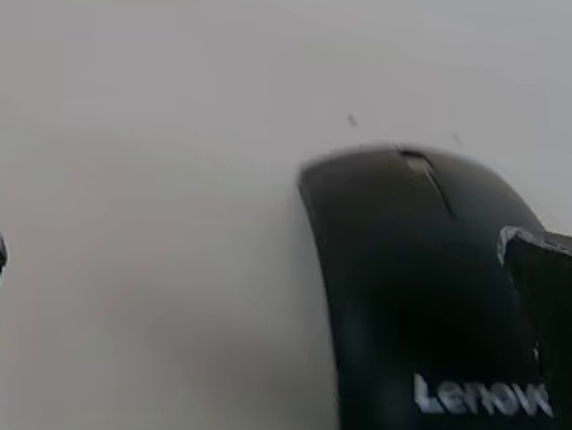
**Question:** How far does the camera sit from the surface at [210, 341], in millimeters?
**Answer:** Around 169 mm

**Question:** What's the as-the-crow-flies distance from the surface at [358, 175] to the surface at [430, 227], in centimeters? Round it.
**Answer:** Around 3 cm

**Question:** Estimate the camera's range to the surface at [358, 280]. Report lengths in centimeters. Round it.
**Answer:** Around 16 cm

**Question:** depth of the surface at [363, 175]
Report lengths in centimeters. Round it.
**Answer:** Around 19 cm

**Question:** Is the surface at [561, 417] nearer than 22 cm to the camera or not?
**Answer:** Yep

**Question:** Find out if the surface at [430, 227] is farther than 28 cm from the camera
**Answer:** Nope

